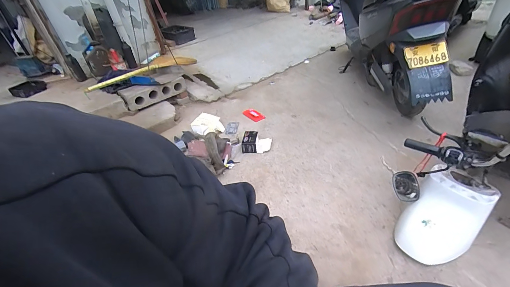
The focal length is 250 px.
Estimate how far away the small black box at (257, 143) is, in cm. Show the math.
Edges: (241, 142), (272, 142)
Actual size ≈ 17.8 cm
Apparent size = 272 - 241 = 31 px
Depth = focal length · actual size / apparent size = 250 · 17.8 / 31 = 143.5 cm
